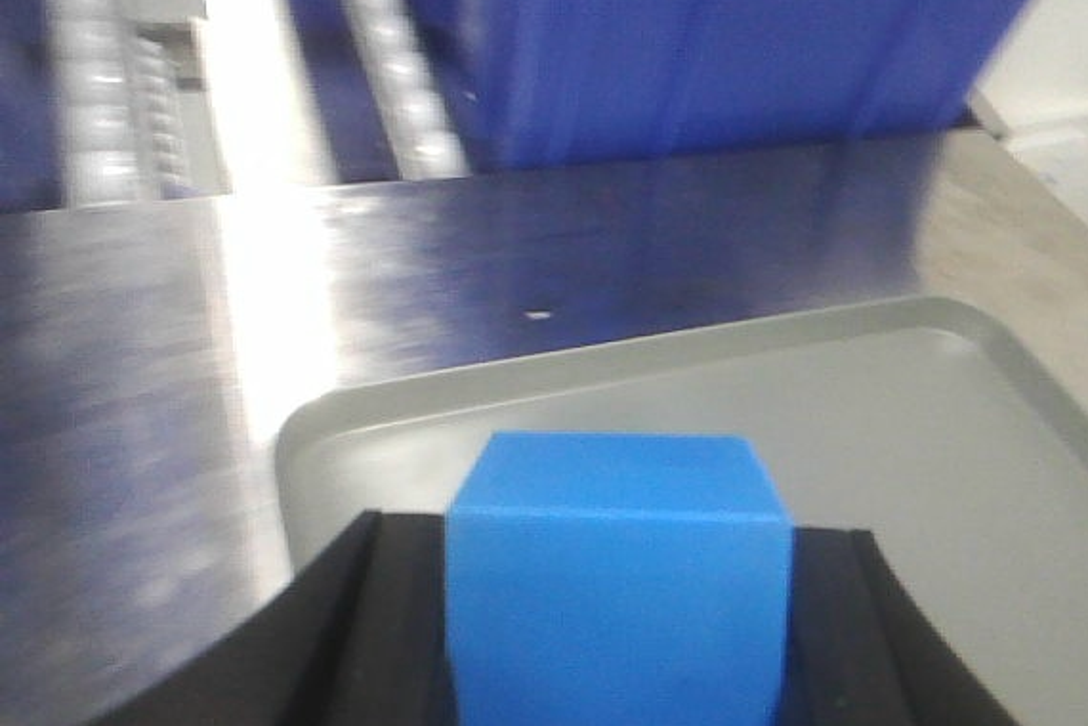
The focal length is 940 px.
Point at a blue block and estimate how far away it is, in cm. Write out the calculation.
Location: (615, 629)
Edge pixels: (447, 626), (787, 632)
Span in pixels = √((787 − 447)² + (632 − 626)²) = 340 px
True span ≈ 3.4 cm
Distance from the camera = focal length × true span / span in pixels = 940 × 3.4 / 340 = 9.4 cm
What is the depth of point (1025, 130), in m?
1.023
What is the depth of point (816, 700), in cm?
8.3
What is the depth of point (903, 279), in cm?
50.1
